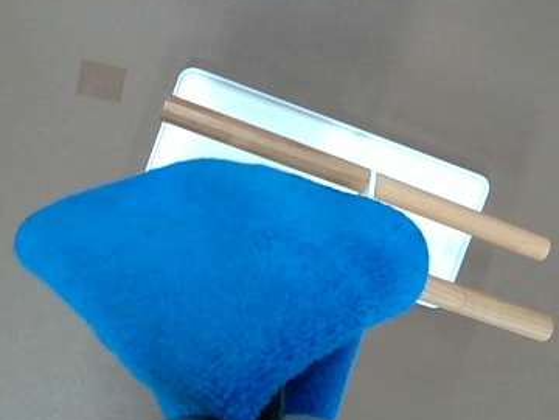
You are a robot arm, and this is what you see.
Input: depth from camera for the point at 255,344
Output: 142 mm
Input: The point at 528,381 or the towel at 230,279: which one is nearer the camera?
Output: the towel at 230,279
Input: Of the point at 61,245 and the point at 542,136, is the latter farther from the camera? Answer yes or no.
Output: yes
